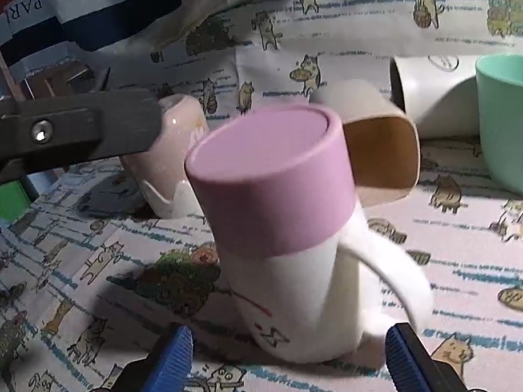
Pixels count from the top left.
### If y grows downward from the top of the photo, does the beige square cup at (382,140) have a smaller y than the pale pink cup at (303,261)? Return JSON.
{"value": "yes"}

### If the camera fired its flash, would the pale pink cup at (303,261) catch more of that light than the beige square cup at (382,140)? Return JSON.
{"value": "yes"}

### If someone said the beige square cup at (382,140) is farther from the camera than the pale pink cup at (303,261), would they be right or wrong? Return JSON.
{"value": "right"}

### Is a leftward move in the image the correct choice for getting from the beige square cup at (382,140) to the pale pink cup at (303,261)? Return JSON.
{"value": "yes"}

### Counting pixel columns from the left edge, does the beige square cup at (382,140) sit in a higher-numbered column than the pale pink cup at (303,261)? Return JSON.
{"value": "yes"}

